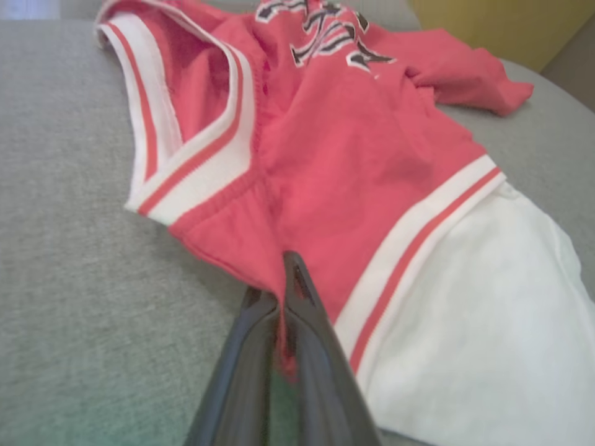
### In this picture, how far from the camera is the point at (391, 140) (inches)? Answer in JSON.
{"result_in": 6.2}

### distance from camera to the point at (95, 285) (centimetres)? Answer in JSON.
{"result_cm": 9.0}

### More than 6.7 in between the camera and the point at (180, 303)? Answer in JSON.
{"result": false}

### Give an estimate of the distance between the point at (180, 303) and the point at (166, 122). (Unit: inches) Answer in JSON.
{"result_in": 3.4}

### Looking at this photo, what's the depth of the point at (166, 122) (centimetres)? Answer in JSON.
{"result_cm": 13.7}

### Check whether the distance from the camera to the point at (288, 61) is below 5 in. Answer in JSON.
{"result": false}

